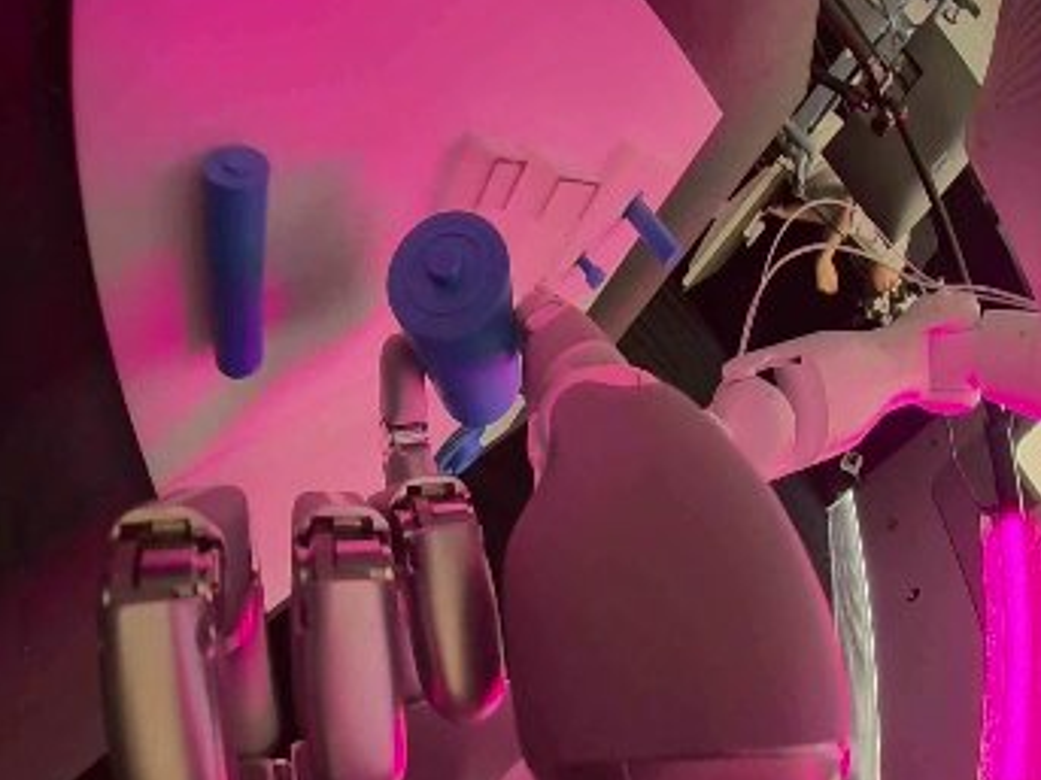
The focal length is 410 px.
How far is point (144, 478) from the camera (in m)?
0.11
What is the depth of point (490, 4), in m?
0.09
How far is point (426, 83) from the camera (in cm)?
9.2
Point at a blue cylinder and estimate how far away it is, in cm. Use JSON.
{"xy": [235, 180], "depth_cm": 6.3}
